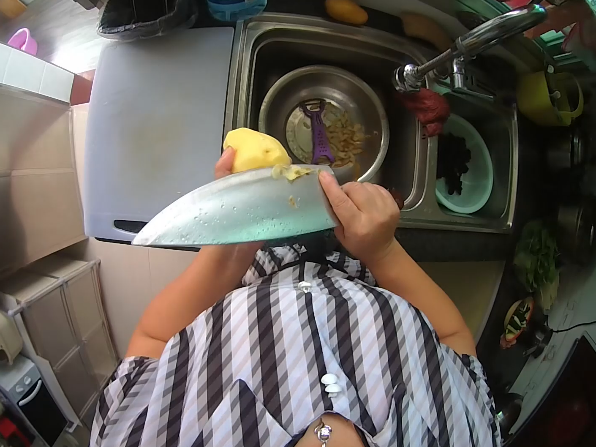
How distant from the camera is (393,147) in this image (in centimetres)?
67.5

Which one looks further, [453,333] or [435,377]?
[453,333]

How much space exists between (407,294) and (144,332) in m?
0.364

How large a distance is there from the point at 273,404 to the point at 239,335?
64 mm

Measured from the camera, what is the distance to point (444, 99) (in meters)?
0.484

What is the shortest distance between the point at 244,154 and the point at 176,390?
9.50 inches

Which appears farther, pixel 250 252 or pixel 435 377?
pixel 250 252

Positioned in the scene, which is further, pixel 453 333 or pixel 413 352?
pixel 453 333

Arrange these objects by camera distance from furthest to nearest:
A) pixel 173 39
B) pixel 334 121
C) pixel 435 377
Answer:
pixel 334 121
pixel 173 39
pixel 435 377

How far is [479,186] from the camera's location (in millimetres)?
664

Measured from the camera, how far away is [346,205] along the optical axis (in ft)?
0.932

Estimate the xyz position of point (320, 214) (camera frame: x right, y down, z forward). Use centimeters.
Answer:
(2.5, -1.0, 28.6)

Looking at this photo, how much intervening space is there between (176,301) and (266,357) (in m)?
0.165

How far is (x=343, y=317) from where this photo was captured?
8.64 inches

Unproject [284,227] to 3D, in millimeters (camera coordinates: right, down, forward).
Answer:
(-13, 4, 254)

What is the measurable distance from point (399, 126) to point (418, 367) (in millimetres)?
616

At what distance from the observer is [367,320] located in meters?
0.215

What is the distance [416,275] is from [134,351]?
0.394m

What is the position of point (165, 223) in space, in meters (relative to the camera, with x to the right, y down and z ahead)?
(-0.108, 0.000, 0.193)

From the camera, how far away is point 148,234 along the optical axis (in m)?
0.183

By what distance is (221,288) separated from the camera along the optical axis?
291 millimetres

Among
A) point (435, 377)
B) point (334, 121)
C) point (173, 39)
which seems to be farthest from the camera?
point (334, 121)

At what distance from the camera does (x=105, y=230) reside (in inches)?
17.21
